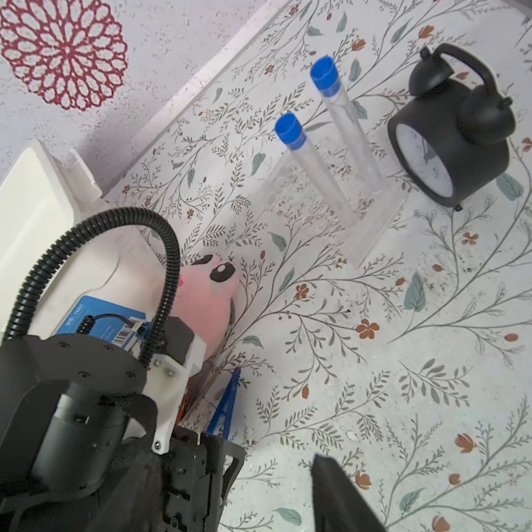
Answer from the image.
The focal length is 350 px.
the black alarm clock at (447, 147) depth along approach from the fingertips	194 mm
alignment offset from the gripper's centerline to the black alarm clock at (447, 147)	Right: 152 mm, up: 54 mm
